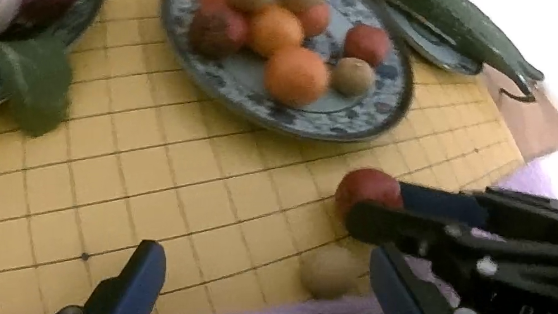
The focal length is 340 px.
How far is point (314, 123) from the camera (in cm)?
18.3
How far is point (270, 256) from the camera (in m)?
0.152
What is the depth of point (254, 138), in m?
0.178
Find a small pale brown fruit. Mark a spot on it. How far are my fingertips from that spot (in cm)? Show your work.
Where the fingertips would meet: at (264, 245), depth ~ 13.1 cm
Small pale brown fruit: at (352, 76), depth ~ 19.0 cm
Forward = object depth - fingertip depth = 19.0 - 13.1 = 5.9 cm
Right of the fingertips ~ 5.1 cm
Down from the fingertips ~ -8.1 cm
Straight-line distance = sqrt(forward**2 + right**2 + down**2) = sqrt(5.9**2 + 5.1**2 + (-8.1)**2) = 11.2 cm
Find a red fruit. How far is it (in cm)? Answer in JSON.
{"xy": [365, 184], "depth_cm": 15.2}
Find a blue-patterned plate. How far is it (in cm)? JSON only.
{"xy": [340, 119], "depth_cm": 19.3}
